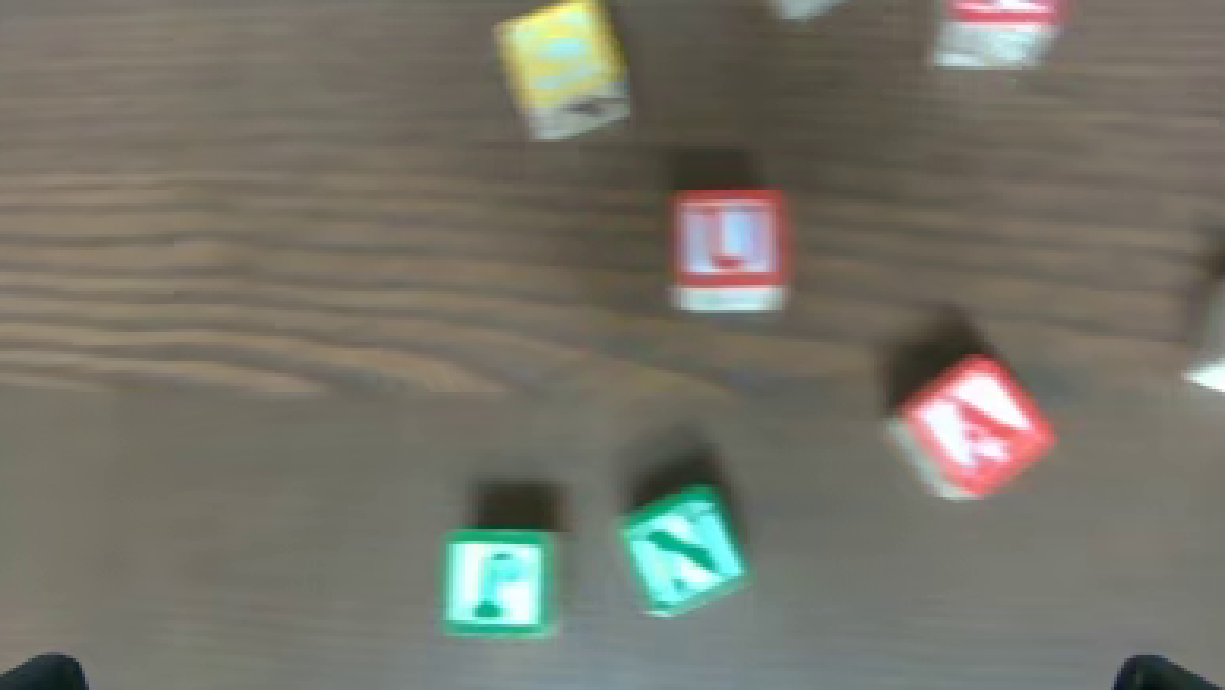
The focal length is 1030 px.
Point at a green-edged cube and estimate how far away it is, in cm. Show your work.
Position in the image: (498, 590)
Opposite edges: (444, 582), (552, 582)
Size in the image = 552 - 444 = 108 px
Real size ~ 3.1 cm
Depth = focal length * real size / size in the image = 1030 * 3.1 / 108 = 29.6 cm
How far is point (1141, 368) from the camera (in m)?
0.32
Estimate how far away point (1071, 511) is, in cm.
31.0
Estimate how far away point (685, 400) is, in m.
0.33
